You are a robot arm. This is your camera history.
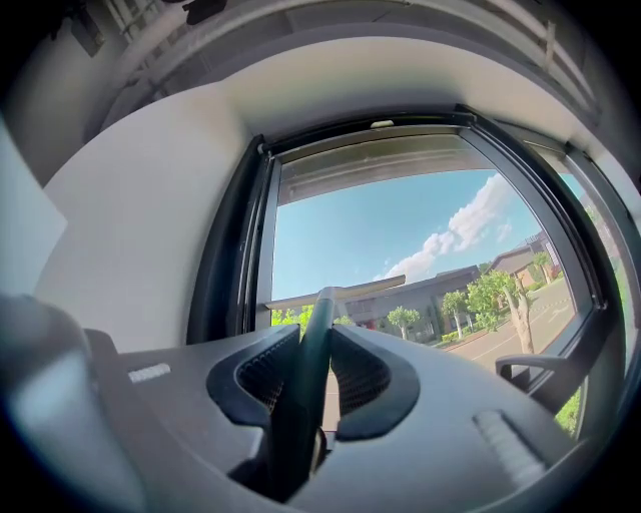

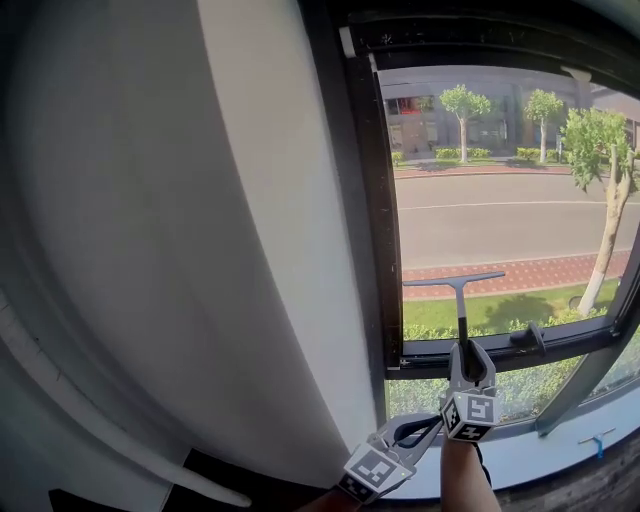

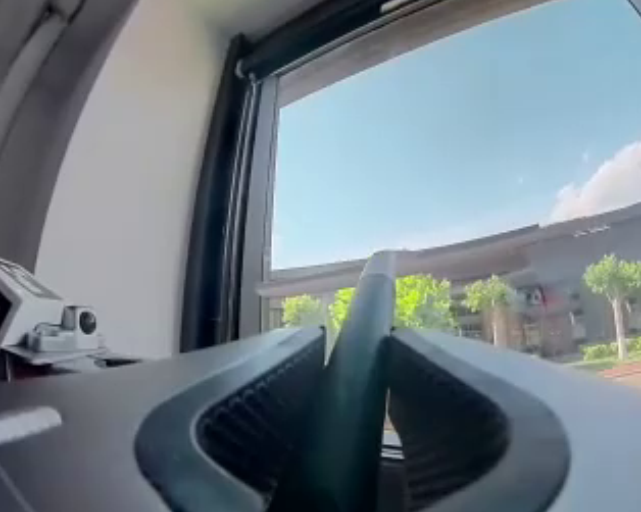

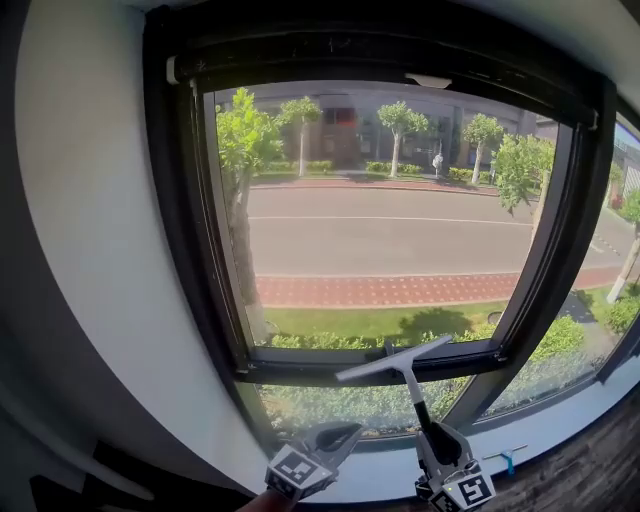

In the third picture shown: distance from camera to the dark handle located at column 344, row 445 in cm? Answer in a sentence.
I'd estimate 8.5 cm.
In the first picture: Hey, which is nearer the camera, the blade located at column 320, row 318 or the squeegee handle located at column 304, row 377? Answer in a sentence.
That's the squeegee handle.
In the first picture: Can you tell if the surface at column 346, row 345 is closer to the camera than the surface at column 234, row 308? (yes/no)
Yes
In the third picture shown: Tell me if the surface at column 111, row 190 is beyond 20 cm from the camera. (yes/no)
Yes
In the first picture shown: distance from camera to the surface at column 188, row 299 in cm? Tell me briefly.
About 19.1 cm from the camera.
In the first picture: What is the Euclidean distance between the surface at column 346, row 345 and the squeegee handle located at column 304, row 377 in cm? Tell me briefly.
About 3.0 cm, straight-line.
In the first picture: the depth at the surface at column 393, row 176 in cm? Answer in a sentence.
That's 43.0 cm.
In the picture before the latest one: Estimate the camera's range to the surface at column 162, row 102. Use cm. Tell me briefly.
About 54.1 cm.
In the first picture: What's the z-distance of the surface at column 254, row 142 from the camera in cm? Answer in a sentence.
Its depth is about 45.3 cm.
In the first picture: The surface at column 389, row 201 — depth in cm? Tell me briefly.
Depth: 39.7 cm.
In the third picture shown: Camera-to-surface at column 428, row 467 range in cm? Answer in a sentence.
I'd say 8.5 cm.
